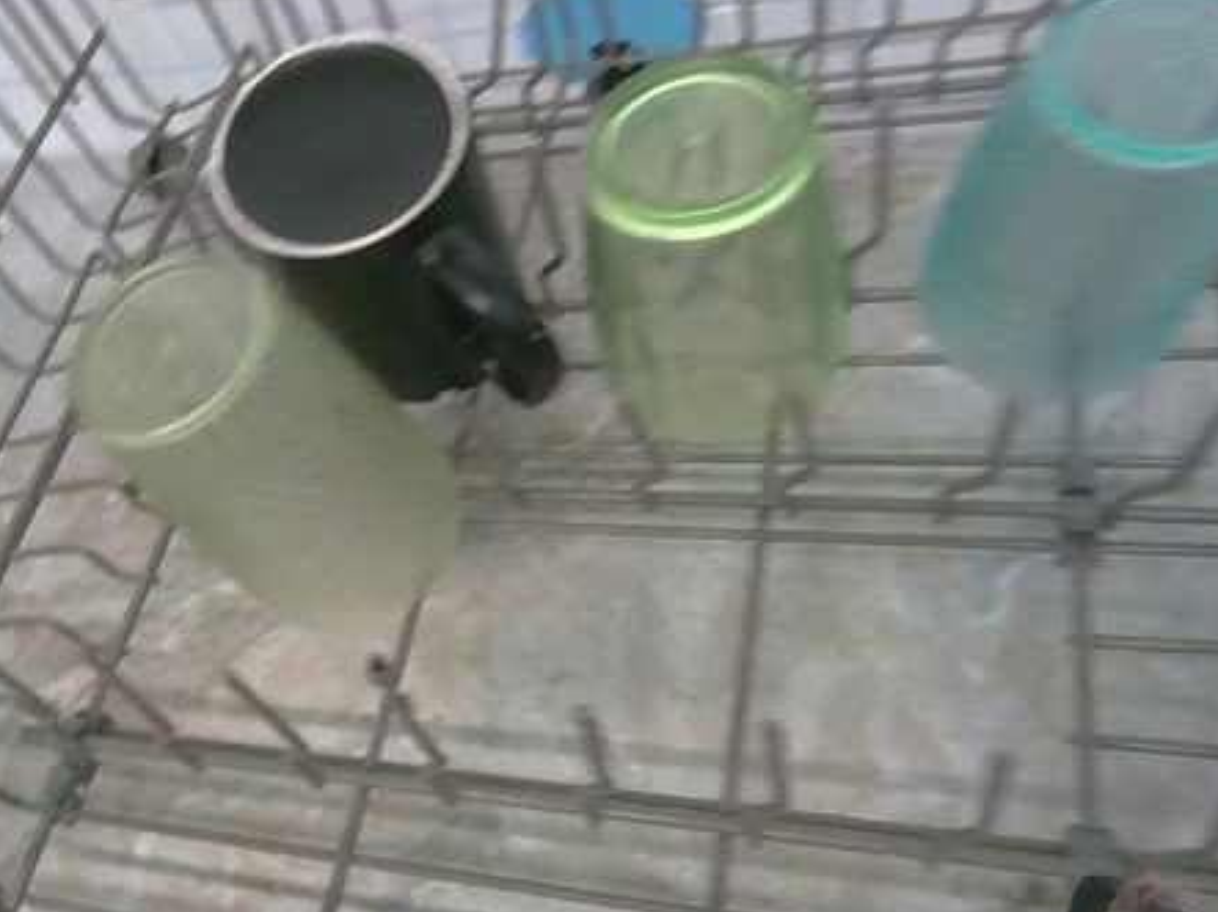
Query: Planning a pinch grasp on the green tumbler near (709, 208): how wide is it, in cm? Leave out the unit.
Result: 7.1
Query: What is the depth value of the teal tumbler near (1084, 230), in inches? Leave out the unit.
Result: 10.3
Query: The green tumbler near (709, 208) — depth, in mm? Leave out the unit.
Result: 280
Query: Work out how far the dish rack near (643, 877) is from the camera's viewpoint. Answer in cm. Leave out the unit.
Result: 32.1
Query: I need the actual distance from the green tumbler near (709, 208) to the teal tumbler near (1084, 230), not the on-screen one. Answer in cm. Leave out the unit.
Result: 9.1
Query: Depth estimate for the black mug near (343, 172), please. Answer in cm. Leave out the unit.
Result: 31.9
